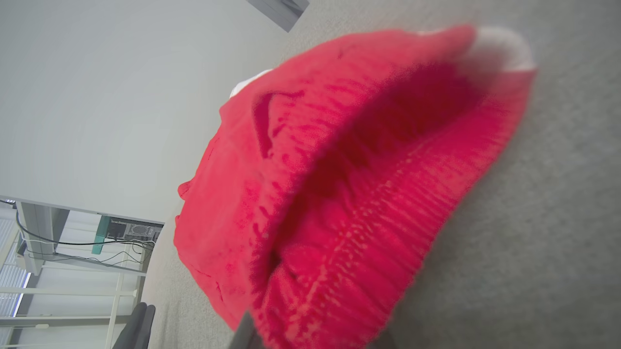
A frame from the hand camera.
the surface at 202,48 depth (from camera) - 47.9 centimeters.
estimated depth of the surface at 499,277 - 6.1 centimeters.
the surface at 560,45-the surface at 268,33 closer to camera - The surface at 560,45.
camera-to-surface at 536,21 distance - 7.1 centimeters.
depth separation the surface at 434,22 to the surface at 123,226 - 91.5 centimeters.
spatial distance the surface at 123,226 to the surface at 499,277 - 130.3 centimeters.
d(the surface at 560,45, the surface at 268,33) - 49.9 centimeters.
